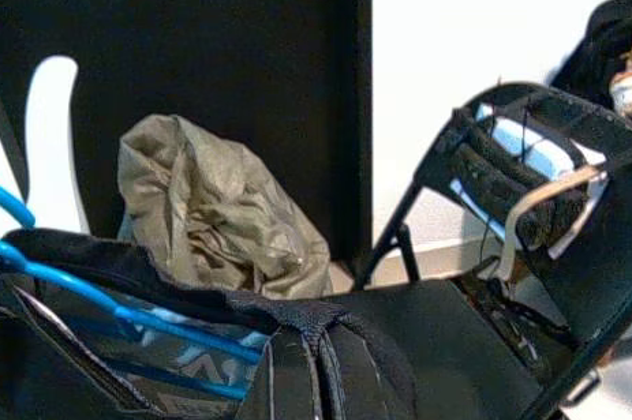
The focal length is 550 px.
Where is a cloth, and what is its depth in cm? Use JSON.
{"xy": [217, 224], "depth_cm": 106.5}
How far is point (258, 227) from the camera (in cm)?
102.1
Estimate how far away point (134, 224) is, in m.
1.094
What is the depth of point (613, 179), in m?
0.543
